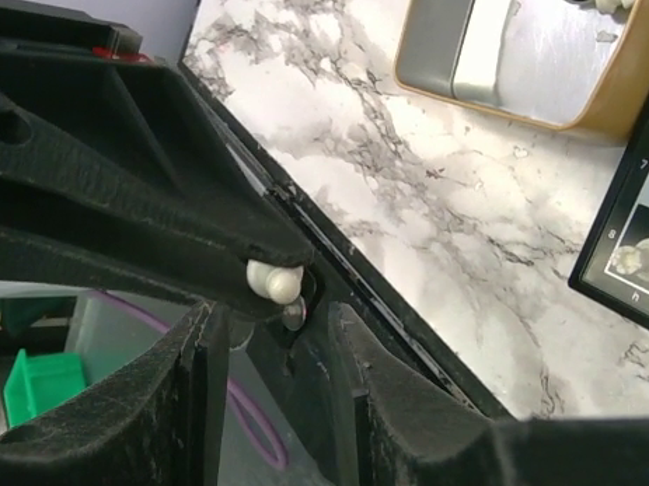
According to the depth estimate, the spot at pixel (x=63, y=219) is 15.8 cm from the camera.
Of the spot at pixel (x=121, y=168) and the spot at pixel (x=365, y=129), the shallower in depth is the spot at pixel (x=121, y=168).
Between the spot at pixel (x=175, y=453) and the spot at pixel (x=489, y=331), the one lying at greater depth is the spot at pixel (x=489, y=331).
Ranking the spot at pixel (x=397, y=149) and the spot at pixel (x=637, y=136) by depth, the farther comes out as the spot at pixel (x=397, y=149).
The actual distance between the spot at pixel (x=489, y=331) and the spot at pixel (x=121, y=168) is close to 24.0 cm.
